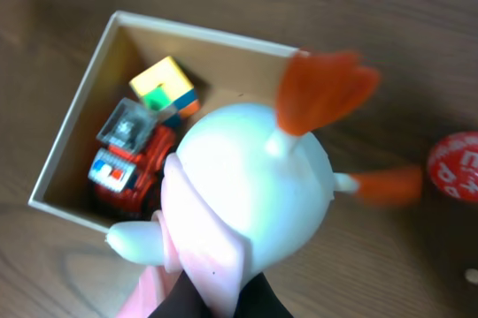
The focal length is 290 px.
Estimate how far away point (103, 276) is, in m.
0.303
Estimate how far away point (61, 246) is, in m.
0.316
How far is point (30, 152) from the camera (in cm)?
34.8
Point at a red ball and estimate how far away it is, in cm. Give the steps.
Pixel: (466, 155)
Opposite edges: (466, 132), (466, 200)
Size in the image = 200 − 132 = 68 px
Real size ≈ 6.0 cm
Depth = focal length × real size / size in the image = 290 × 6.0 / 68 = 25.6 cm
